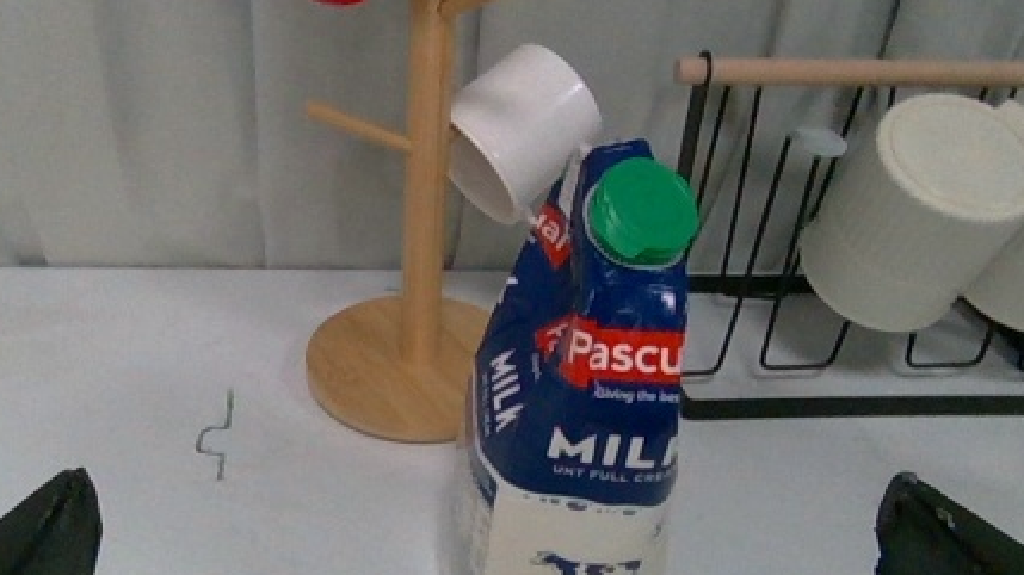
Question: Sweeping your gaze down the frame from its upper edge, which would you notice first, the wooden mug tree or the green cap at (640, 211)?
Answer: The green cap.

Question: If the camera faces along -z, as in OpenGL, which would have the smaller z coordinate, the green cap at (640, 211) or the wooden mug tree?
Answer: The wooden mug tree.

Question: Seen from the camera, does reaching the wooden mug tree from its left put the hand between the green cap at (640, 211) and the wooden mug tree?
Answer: No.

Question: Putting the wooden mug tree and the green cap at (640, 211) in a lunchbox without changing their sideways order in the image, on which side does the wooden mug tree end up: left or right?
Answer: Left.

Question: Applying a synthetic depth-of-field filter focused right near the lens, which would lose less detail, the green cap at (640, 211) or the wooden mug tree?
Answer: The green cap.

